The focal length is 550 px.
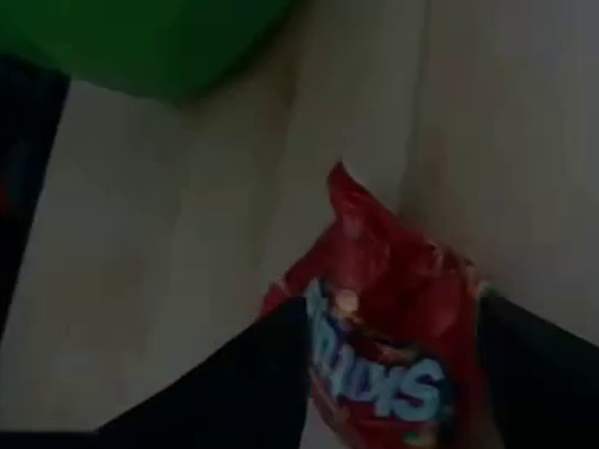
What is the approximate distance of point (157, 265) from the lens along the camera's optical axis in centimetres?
20.9

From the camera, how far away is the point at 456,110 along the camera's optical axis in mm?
150

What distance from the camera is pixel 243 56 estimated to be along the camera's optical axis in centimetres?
21.0

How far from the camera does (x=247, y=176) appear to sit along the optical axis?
0.634 feet

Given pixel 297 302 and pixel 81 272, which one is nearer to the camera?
pixel 297 302

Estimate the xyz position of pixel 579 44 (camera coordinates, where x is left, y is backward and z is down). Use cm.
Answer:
(-7.1, -13.3, -4.6)

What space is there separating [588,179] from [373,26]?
0.285 ft

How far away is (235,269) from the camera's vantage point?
185 mm

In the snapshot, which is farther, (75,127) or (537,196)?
(75,127)

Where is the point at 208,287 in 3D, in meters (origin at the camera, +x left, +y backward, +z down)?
(0.031, -0.190, 0.022)

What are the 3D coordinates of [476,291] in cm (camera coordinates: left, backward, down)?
(-4.0, -12.1, 1.5)

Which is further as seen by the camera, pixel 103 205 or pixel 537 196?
pixel 103 205

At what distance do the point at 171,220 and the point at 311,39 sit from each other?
0.08 meters

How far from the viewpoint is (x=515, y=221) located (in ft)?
0.43

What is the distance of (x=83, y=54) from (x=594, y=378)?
0.531 ft

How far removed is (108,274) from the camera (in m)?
0.23

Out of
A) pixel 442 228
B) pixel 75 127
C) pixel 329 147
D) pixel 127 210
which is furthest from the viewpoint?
pixel 75 127

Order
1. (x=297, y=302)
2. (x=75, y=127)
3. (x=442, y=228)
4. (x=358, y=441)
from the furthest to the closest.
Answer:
(x=75, y=127)
(x=442, y=228)
(x=358, y=441)
(x=297, y=302)

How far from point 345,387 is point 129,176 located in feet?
0.49

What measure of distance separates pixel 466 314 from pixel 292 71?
0.11m

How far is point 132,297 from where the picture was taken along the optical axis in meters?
0.21

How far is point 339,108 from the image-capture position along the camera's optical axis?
0.18 meters
